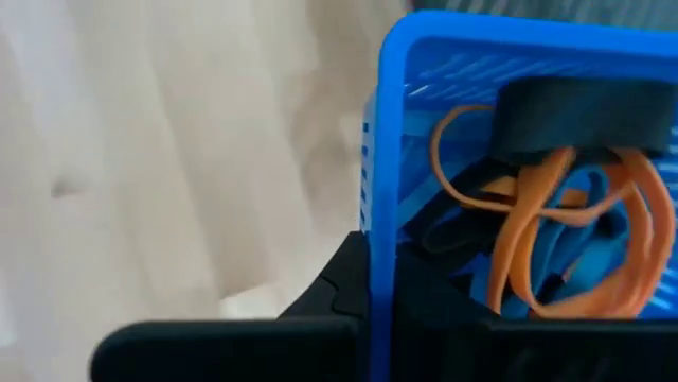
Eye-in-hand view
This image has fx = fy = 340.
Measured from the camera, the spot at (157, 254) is 27.6 centimeters away.
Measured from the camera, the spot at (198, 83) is 28.9 centimeters away.
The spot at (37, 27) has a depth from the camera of 26.4 centimeters.
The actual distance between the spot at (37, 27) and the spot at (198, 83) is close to 12.3 centimeters.
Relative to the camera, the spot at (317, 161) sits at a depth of 30.8 centimeters.
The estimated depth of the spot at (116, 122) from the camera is 27.4 centimeters.
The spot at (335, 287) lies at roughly 6.9 centimeters from the camera.
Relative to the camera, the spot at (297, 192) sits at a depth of 30.3 centimeters.
